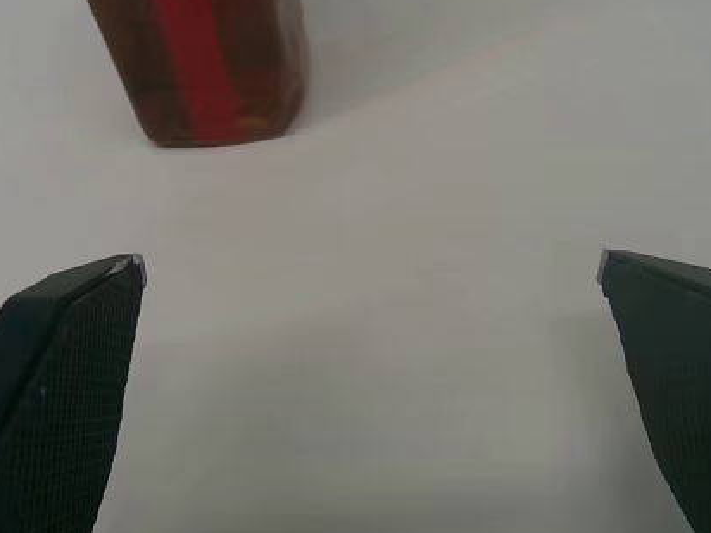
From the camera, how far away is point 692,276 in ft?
0.284

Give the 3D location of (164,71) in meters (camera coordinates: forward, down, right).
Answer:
(0.163, -0.048, -0.047)

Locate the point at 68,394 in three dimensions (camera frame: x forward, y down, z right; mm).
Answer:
(72, 14, -30)

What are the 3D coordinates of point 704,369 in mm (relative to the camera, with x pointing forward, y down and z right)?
(80, 12, 39)

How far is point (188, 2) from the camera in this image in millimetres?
150

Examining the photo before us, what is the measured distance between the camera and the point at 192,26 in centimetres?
15.5

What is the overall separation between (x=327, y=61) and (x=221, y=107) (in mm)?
43

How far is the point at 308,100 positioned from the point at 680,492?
0.459 feet

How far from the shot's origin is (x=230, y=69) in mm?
164

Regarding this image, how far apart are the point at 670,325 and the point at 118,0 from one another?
13.2cm

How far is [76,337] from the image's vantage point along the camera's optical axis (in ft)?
0.247

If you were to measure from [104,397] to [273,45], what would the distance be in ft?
0.347

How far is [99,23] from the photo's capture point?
0.158 m

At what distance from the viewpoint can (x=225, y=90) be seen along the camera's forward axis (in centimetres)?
16.9

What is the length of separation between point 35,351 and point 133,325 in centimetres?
3.0

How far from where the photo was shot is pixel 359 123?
0.602ft

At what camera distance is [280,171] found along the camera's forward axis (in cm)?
17.7
